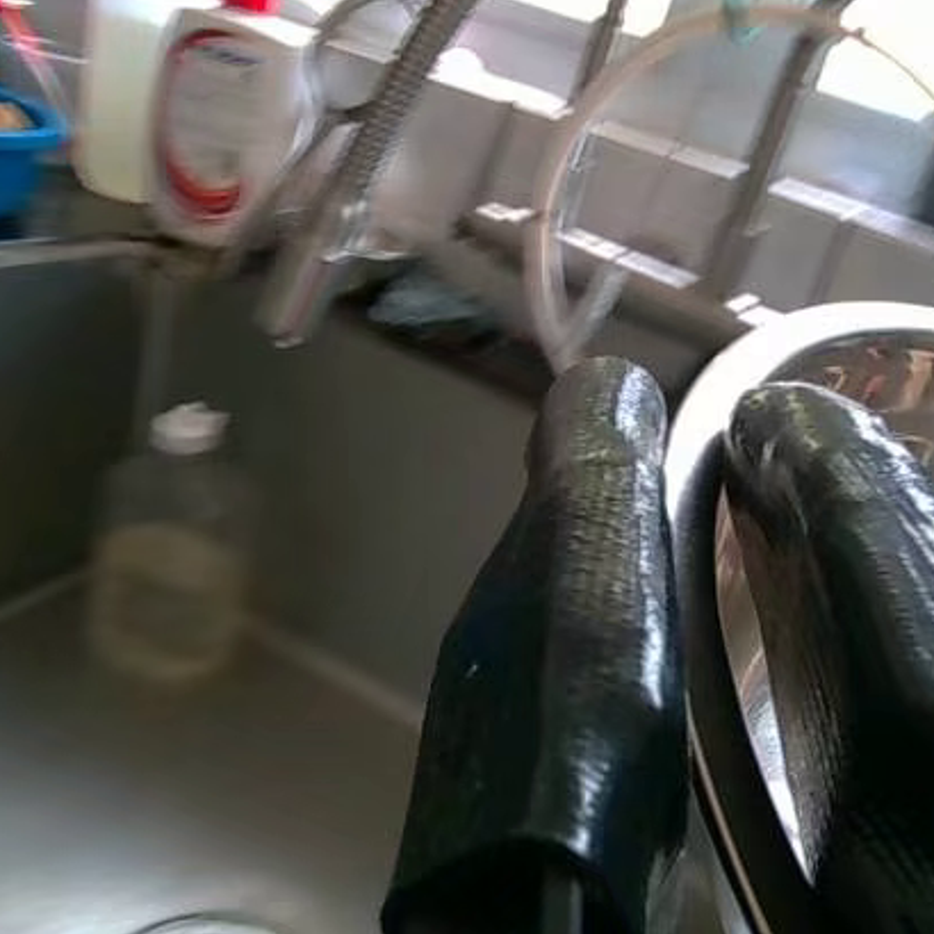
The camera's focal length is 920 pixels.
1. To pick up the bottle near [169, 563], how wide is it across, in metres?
Just about 0.079 metres.
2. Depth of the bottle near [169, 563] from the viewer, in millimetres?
I'd say 525 millimetres.
